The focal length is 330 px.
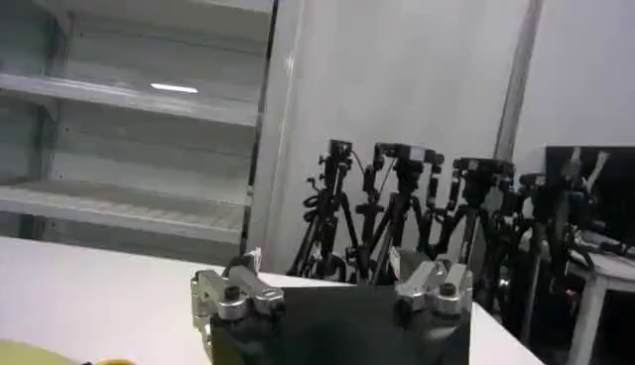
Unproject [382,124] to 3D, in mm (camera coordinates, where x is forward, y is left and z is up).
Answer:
(1563, -290, 306)

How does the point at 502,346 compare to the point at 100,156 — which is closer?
the point at 502,346

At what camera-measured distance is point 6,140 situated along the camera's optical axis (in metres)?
1.173

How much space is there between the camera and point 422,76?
154.2 centimetres

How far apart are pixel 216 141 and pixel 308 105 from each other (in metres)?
0.448

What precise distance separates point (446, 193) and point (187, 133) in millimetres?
1178

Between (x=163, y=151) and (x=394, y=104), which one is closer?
(x=163, y=151)

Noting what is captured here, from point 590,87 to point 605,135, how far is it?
0.812 ft

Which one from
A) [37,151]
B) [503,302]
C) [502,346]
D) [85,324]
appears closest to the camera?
[85,324]

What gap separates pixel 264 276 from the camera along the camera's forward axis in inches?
22.02

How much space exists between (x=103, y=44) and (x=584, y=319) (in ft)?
6.800

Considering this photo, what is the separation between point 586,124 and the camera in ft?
5.248

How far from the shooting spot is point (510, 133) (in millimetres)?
1575

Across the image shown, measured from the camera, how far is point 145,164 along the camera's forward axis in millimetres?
1347

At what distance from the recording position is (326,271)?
105.5cm

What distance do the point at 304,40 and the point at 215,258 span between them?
40.52 inches

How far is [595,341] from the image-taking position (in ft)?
3.745

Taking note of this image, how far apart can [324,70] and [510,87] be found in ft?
2.909

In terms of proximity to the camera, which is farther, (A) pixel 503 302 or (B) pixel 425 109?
(B) pixel 425 109

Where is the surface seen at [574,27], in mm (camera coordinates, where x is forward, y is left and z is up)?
(1545, -1204, 766)

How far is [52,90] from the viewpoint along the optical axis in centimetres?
97.1

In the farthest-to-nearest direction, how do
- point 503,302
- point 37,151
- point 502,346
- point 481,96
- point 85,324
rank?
point 481,96
point 37,151
point 503,302
point 502,346
point 85,324

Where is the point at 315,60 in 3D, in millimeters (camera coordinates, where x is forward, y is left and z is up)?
(1497, 29, 587)
